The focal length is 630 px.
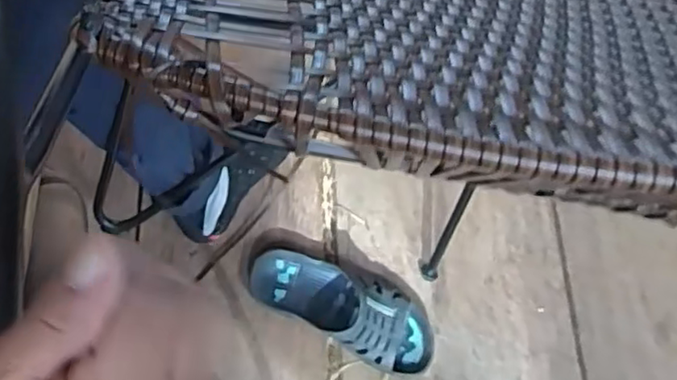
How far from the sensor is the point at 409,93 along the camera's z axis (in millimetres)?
288

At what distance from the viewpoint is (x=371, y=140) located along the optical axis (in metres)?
0.273

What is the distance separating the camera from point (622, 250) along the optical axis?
949 millimetres

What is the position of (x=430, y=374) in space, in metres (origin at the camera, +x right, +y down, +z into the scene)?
(0.111, 0.232, 0.848)

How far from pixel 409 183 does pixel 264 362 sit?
0.323 metres

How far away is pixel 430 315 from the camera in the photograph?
2.859 ft

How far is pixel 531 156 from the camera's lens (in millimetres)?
271

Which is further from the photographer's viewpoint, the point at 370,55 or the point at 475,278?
the point at 475,278

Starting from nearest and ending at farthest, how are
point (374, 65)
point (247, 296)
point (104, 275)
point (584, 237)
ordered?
point (104, 275)
point (374, 65)
point (247, 296)
point (584, 237)

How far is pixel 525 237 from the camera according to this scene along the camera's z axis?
92.3 centimetres

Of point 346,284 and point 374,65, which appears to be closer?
point 374,65

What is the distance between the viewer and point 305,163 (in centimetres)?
90.1

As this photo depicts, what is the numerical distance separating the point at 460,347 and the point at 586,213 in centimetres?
26.3

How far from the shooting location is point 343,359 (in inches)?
32.97

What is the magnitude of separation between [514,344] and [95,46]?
729 mm

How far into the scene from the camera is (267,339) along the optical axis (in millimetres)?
834

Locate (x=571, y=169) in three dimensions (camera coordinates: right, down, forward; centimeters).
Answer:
(9.2, -0.9, 27.2)

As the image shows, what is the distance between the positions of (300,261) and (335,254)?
0.207 ft

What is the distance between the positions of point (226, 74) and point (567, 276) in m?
0.753

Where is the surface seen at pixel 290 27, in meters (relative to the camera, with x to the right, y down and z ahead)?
(-0.025, -0.085, 0.323)

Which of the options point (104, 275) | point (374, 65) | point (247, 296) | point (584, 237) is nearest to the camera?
point (104, 275)

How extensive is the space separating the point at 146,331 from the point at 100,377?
0.059ft
